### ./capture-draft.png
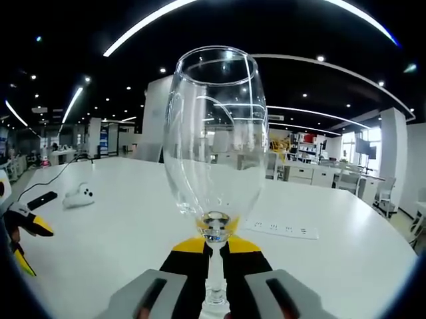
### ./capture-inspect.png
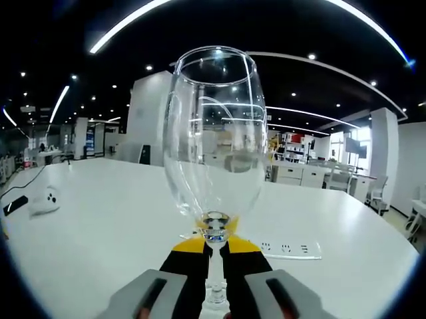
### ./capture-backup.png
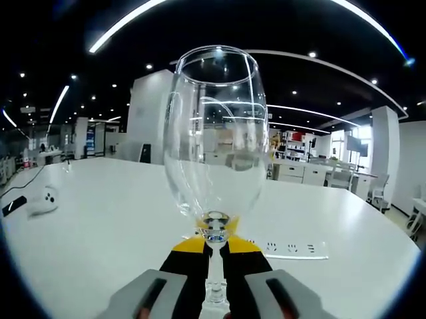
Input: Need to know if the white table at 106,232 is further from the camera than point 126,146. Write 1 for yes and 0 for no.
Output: 0
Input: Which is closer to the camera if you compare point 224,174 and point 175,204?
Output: Point 224,174.
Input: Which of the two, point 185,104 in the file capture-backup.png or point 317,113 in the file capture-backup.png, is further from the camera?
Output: Point 317,113 in the file capture-backup.png.
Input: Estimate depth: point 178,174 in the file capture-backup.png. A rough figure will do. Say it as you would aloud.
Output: Eight centimetres.
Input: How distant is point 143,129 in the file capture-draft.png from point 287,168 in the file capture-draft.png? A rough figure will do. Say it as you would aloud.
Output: Two hundred ninety-nine centimetres.
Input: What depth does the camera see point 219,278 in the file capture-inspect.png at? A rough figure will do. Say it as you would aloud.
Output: Sixteen centimetres.
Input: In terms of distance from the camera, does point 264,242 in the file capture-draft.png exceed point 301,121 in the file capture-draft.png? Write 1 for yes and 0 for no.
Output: 0
